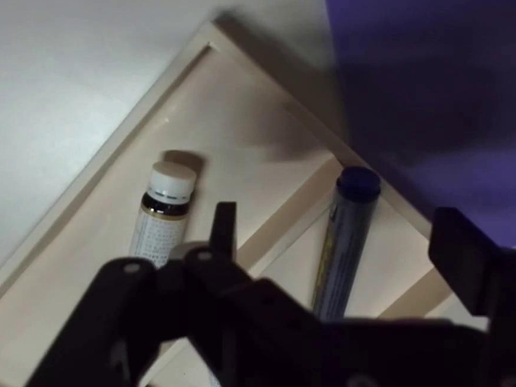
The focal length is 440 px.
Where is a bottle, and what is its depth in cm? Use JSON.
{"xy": [161, 223], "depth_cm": 20.8}
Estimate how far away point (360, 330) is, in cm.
9.3
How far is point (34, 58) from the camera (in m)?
0.202
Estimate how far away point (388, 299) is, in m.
0.251
